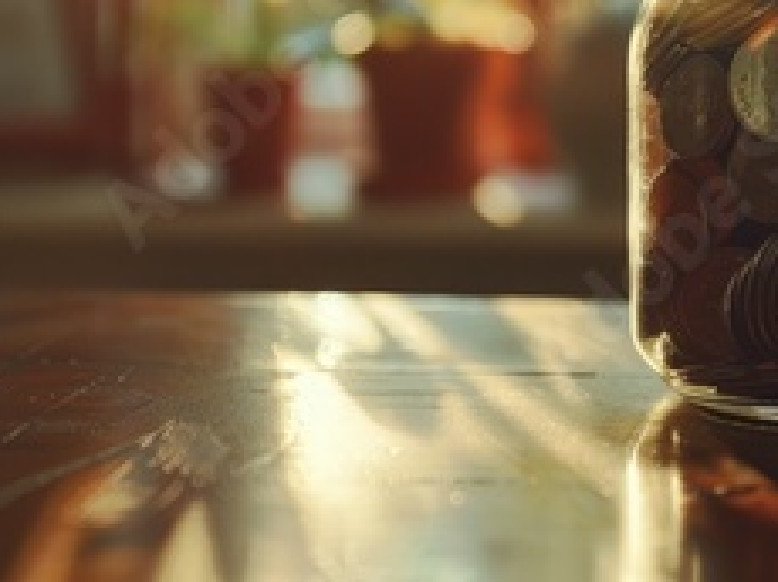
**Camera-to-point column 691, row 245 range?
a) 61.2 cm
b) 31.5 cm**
a) 61.2 cm

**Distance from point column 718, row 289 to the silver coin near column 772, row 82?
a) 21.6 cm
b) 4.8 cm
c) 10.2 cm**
b) 4.8 cm

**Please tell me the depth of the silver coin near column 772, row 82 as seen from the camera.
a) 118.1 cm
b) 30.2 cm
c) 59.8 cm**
c) 59.8 cm

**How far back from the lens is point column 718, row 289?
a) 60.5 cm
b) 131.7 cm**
a) 60.5 cm

